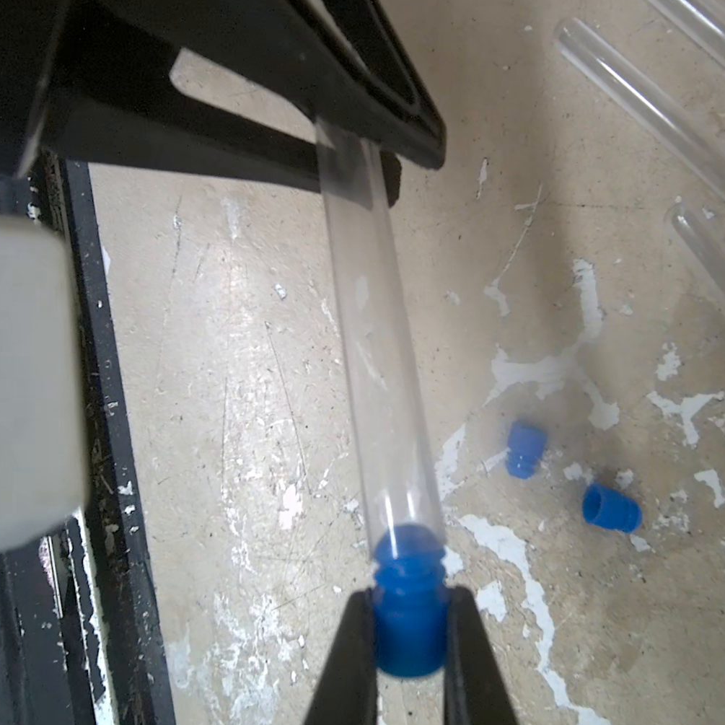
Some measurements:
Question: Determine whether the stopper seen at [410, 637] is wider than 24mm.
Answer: No

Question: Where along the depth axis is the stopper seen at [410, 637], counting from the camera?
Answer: Approximately 0.083m

